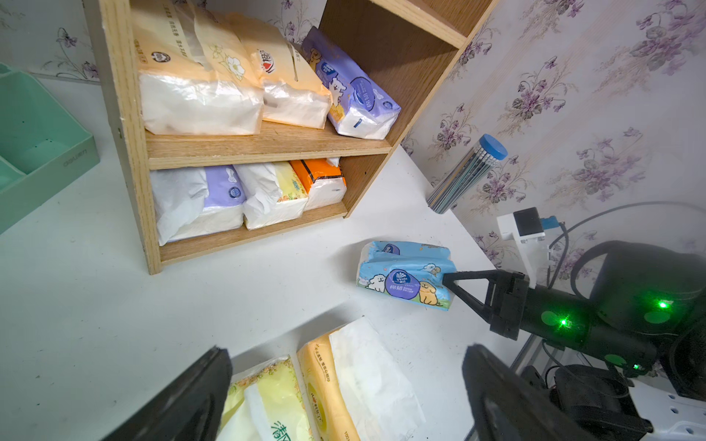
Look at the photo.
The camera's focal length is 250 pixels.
- what's the side-to-side gap from the fingers to the purple pack located at x=364, y=112
- right by 20 millimeters
- fingertips to the white tissue located at x=381, y=401 under 370 millimeters? (Y/N)
- Y
- Along the direction of approach, how far does the purple pack located at x=364, y=112 lie ahead of the tips?
- 271 millimeters
- On the wrist camera, does the arm need to shift up or down to be pointed dead at the purple pack located at x=364, y=112?
- up
